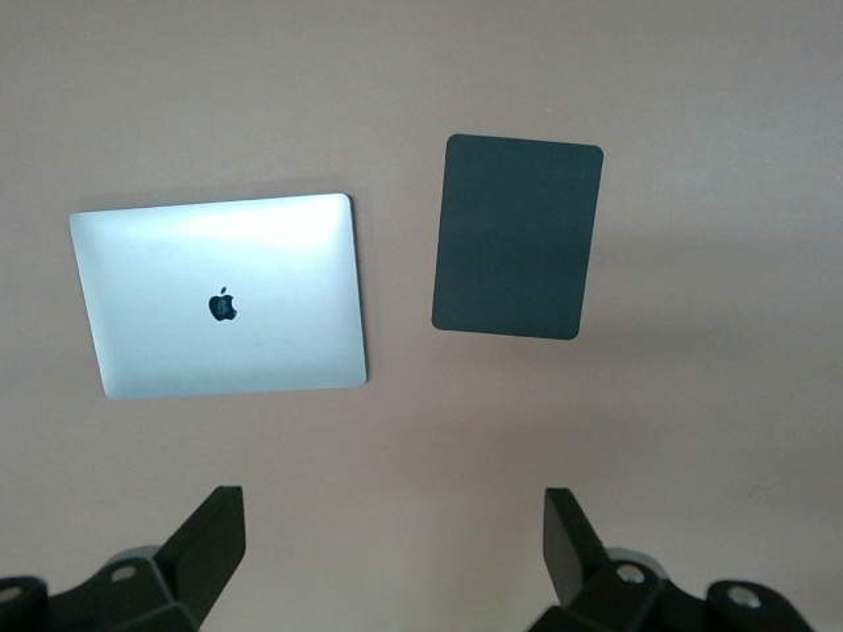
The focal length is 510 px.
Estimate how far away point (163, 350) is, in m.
0.576
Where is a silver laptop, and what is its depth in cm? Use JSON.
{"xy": [227, 296], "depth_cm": 55.9}
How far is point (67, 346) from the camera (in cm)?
58.3
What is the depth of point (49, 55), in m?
0.520
